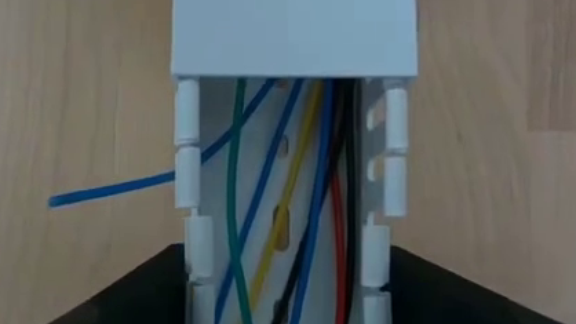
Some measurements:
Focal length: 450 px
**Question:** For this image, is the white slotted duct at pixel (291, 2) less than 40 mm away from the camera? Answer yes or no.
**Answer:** No

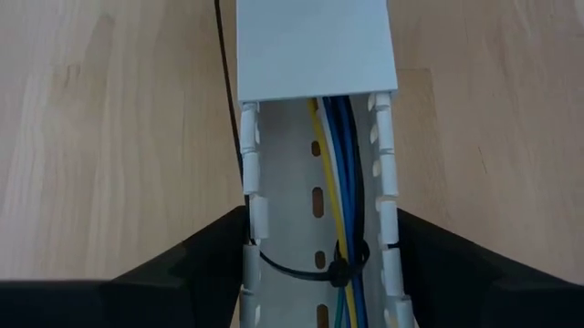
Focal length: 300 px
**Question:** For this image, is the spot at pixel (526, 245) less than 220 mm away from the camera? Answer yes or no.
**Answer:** Yes

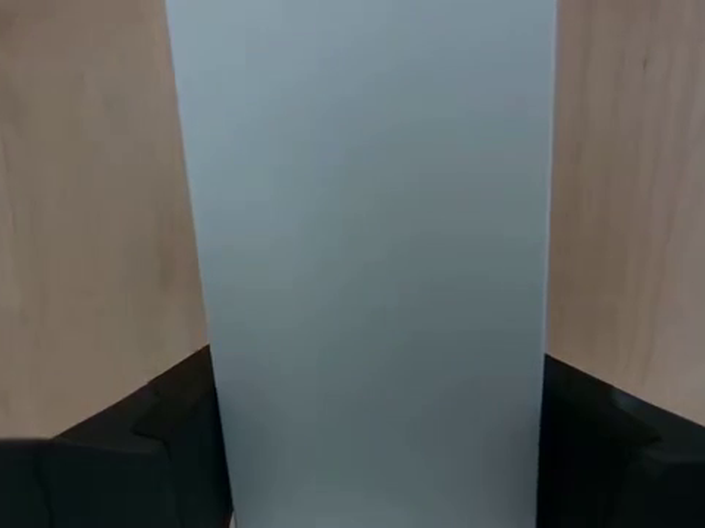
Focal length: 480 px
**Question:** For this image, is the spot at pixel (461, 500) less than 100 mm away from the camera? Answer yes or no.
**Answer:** Yes

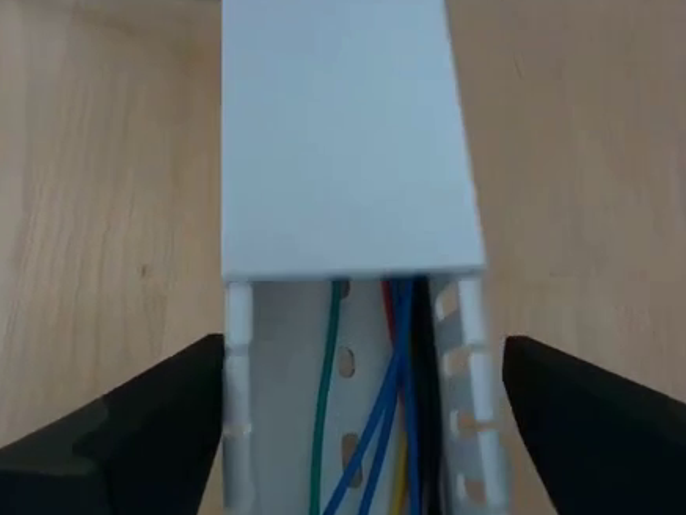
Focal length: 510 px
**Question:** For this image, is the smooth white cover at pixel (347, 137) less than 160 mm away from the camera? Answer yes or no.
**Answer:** Yes

